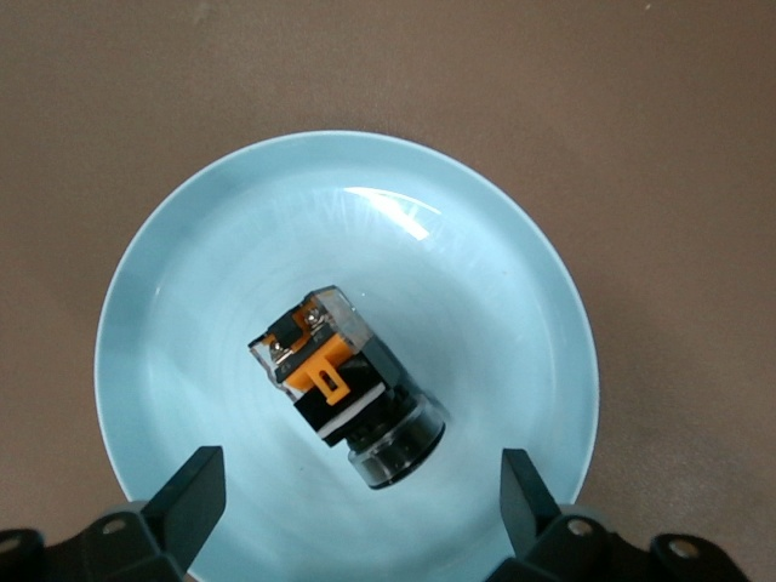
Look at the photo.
The pale blue plate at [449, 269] sits 80 mm from the gripper's fingertips.
